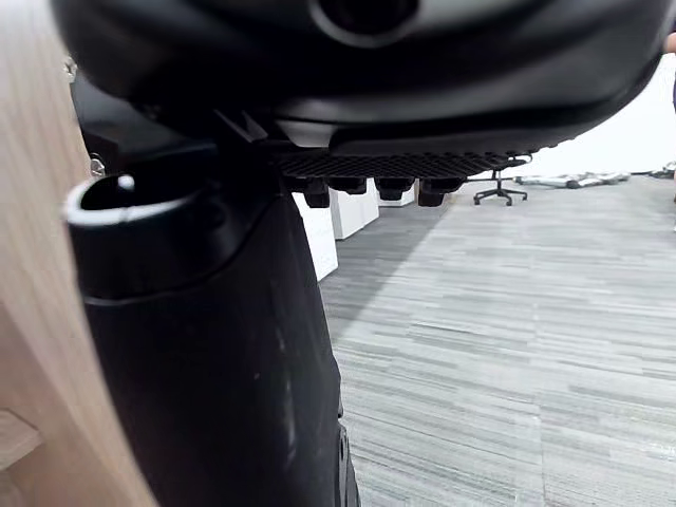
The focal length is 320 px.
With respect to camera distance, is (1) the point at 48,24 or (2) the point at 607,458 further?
(2) the point at 607,458

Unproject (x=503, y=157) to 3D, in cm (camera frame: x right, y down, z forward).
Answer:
(3.3, -2.1, 6.7)

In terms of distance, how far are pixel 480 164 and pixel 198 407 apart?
74 millimetres

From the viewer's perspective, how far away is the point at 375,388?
102.4 cm

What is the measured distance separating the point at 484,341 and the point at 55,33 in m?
1.273

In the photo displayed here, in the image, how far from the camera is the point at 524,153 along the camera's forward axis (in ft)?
0.213

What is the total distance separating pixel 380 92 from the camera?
5.1 centimetres

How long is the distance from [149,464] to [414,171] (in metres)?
0.083

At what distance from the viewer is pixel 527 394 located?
36.60 inches

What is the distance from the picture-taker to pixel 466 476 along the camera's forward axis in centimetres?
74.2

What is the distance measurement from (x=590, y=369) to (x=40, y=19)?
1339mm

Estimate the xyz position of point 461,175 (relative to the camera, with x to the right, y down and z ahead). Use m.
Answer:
(0.030, -0.022, 0.083)

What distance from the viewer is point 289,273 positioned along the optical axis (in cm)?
6.9

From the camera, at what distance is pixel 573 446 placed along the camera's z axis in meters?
0.776

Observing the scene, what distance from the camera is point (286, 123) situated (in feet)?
0.185

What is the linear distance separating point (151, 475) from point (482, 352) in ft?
3.953

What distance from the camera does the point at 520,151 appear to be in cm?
6.3

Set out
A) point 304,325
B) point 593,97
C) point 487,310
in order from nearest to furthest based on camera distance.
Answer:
point 593,97
point 304,325
point 487,310

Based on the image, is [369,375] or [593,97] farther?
[369,375]

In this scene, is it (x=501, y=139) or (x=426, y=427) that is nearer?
(x=501, y=139)

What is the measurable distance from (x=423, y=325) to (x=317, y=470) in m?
1.287

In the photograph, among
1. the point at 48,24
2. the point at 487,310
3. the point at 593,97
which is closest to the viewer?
the point at 593,97

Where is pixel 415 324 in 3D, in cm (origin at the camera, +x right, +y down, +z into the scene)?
(29.3, 27.1, 131.2)
